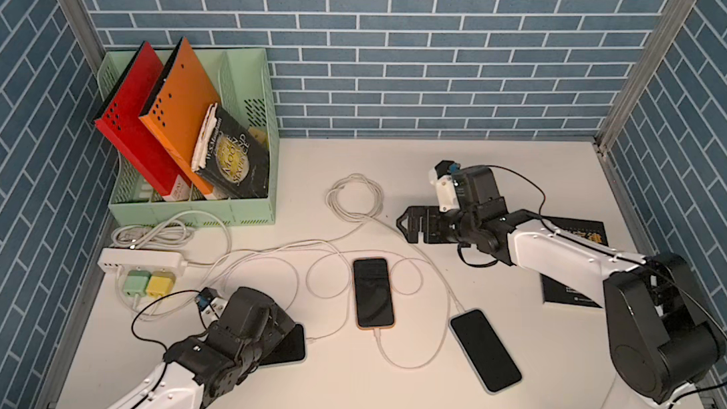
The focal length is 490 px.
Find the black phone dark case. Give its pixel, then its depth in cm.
(476, 336), 90.7 cm
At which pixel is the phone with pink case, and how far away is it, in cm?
(372, 280), 96.6 cm
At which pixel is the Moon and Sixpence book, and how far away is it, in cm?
(230, 158), 99.5 cm
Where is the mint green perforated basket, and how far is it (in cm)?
(239, 81), 107.4 cm
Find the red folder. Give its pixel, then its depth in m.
(119, 117), 0.875 m
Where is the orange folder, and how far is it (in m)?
(172, 112), 0.889 m
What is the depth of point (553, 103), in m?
1.193
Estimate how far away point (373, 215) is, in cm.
107.3
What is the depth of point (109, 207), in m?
0.998
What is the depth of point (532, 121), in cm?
123.7
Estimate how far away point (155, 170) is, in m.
0.937
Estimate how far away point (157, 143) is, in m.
0.887
